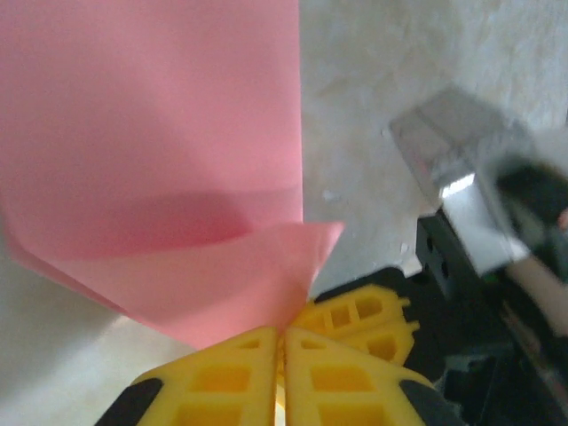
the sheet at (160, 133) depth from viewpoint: 102 mm
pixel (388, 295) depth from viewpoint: 131 mm
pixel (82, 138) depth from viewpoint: 89 mm
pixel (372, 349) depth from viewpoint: 121 mm
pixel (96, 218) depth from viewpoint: 94 mm
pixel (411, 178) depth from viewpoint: 205 mm
